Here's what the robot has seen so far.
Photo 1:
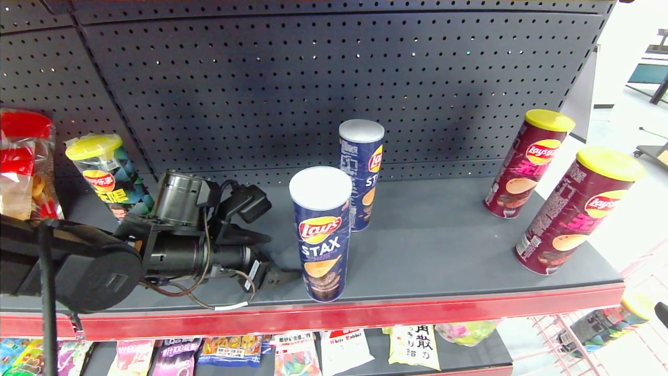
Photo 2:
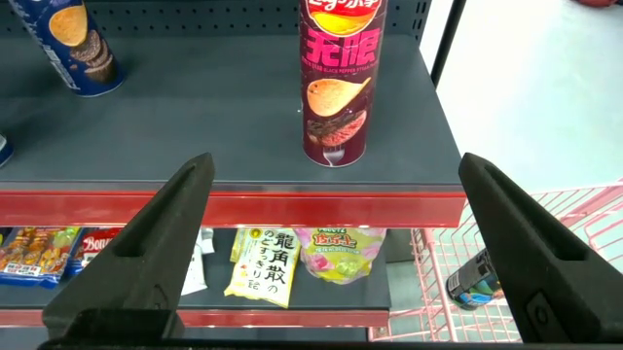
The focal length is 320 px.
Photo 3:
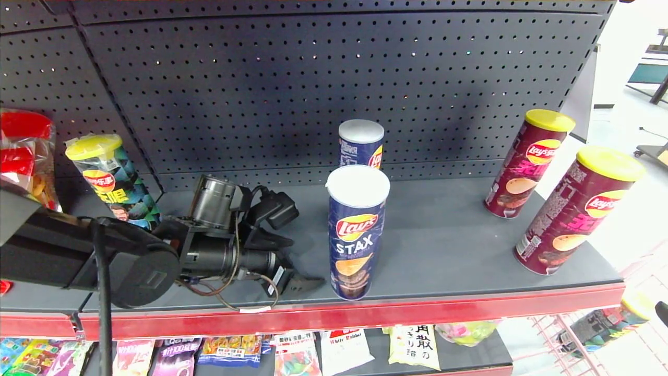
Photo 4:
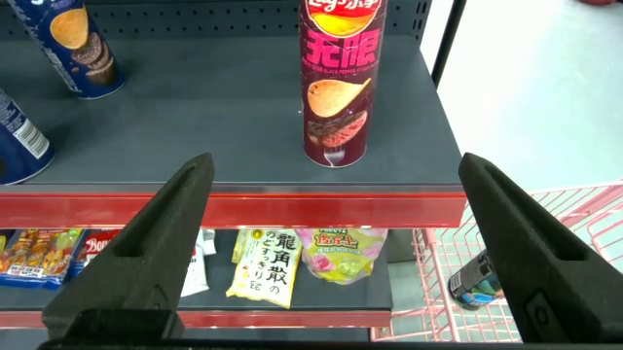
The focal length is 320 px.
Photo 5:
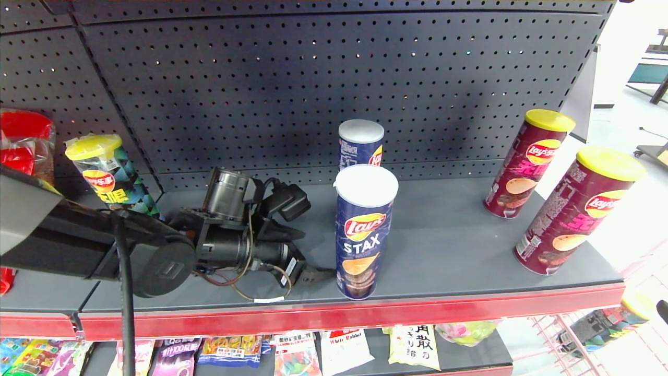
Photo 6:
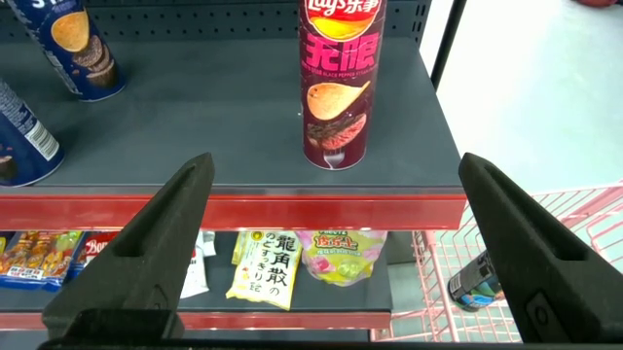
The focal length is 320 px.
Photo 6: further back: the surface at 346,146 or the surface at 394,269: the surface at 394,269
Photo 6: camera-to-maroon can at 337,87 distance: 23.7 centimeters
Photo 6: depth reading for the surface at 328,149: 28.8 centimeters
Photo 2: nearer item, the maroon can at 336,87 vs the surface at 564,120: the maroon can at 336,87
